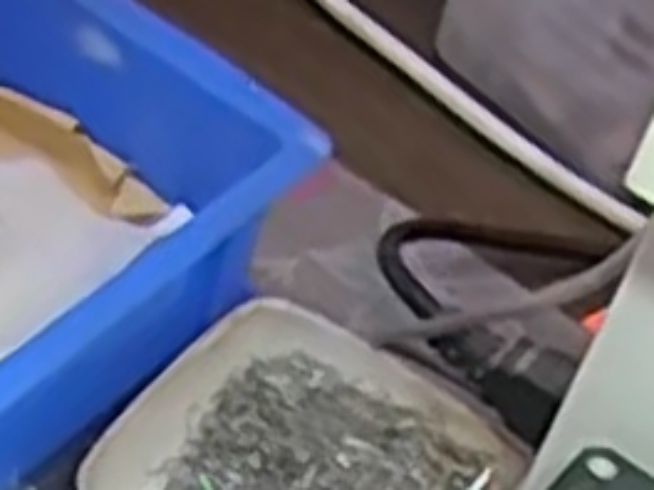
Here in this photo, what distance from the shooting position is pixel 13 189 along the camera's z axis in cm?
50.7

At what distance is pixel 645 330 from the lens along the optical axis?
1.166ft

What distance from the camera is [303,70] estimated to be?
599mm

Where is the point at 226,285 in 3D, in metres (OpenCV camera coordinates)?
(-0.028, 0.011, 0.477)

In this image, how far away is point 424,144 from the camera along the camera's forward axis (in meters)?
0.581

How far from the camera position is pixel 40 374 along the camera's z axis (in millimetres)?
400

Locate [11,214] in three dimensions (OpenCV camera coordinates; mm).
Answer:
(-93, -9, 506)

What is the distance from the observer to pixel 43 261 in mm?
509

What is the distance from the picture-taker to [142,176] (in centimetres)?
50.8

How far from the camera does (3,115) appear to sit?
0.528 meters

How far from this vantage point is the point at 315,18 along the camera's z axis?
2.010 feet

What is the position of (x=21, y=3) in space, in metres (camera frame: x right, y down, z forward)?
(-0.092, -0.073, 0.516)
